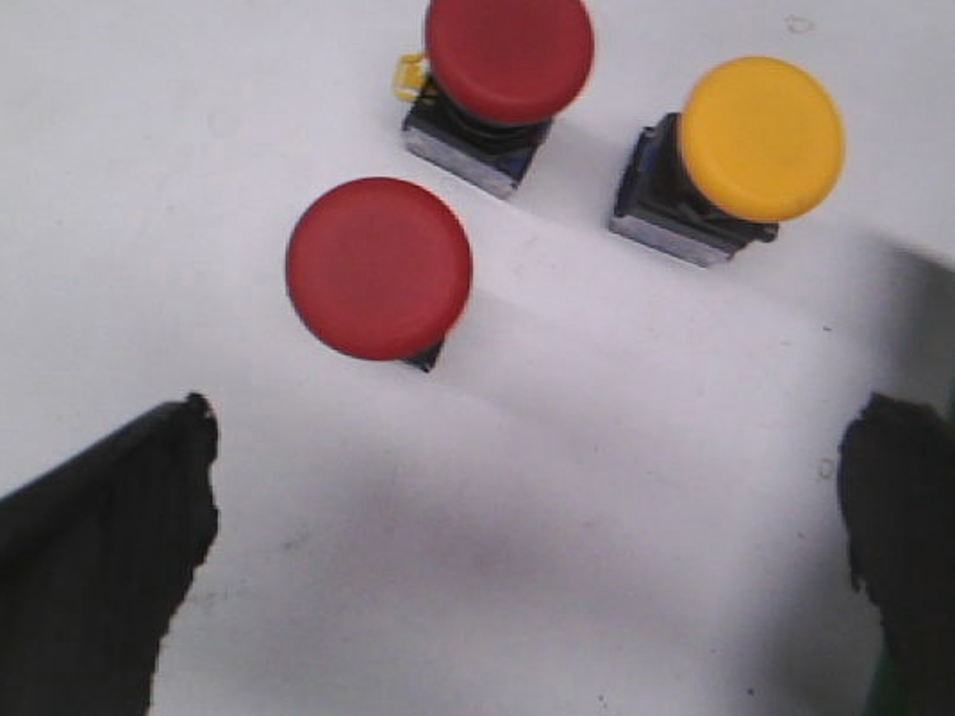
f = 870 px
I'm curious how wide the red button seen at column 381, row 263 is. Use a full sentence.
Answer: Width-wise, the red button seen at column 381, row 263 comes in at 38 millimeters.
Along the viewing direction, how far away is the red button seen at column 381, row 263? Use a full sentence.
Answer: The distance from the camera to the red button seen at column 381, row 263 is 180 millimeters.
